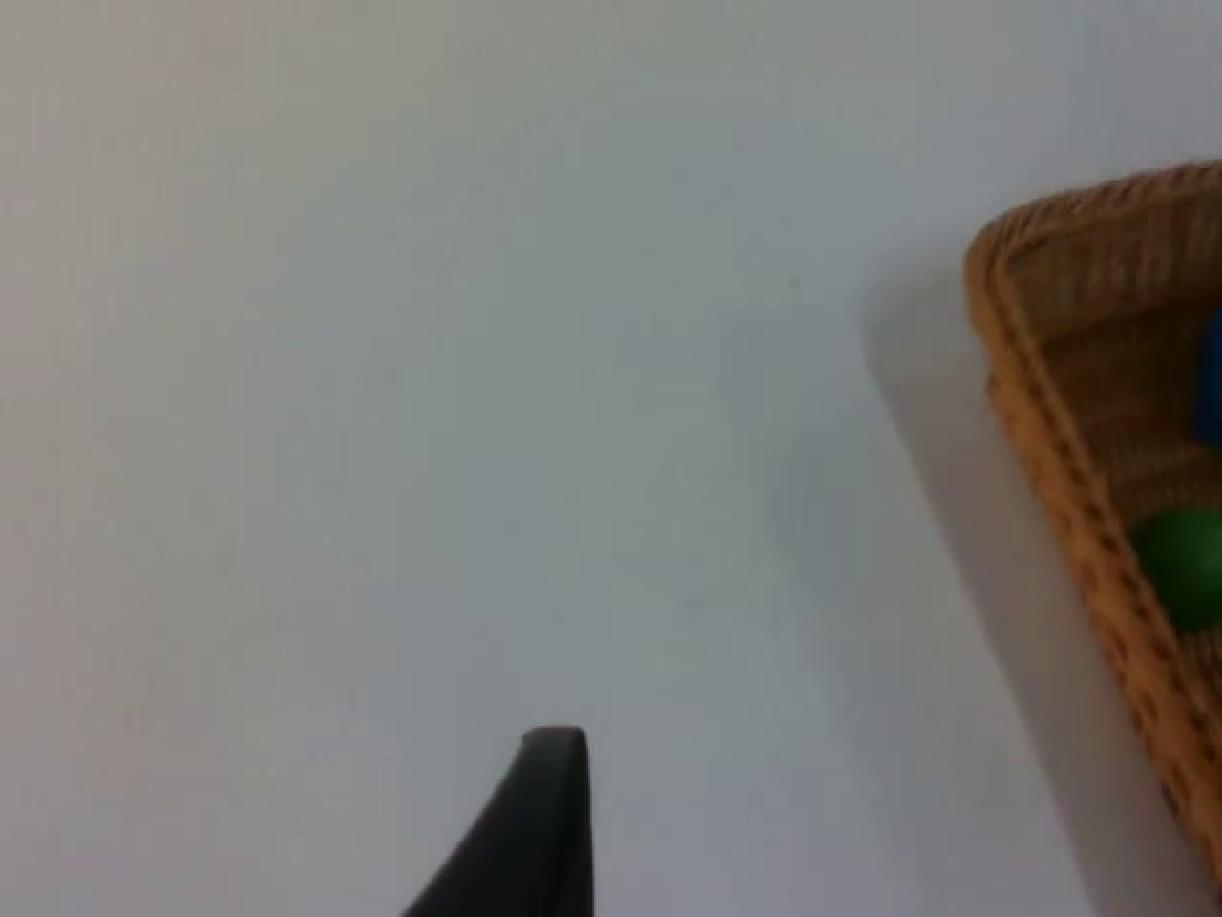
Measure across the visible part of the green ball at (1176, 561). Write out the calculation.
Real span ≈ 4.2 cm
Edge pixels: (1176, 509), (1176, 627)
Span in pixels = 627 - 509 = 118 px
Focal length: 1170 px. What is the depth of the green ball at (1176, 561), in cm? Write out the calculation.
Depth = focal length × real span / span in pixels = 1170 × 4.2 / 118 = 41.6 cm
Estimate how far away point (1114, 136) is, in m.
0.556
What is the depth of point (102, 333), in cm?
50.6
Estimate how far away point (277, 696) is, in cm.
43.5
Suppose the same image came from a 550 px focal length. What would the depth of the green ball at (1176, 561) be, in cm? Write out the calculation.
Depth = focal length × real span / span in pixels = 550 × 4.2 / 118 = 19.6 cm
